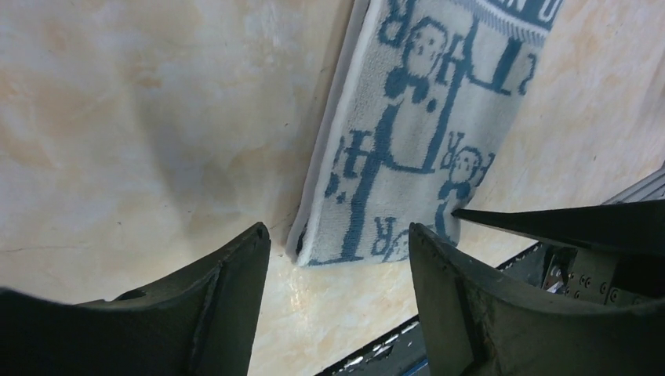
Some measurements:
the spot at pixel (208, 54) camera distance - 0.12 m.
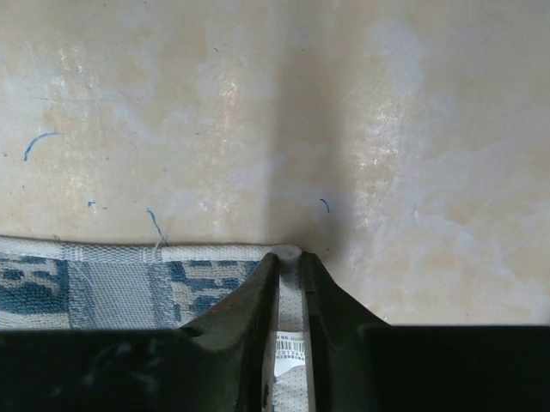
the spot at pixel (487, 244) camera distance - 0.14 m.
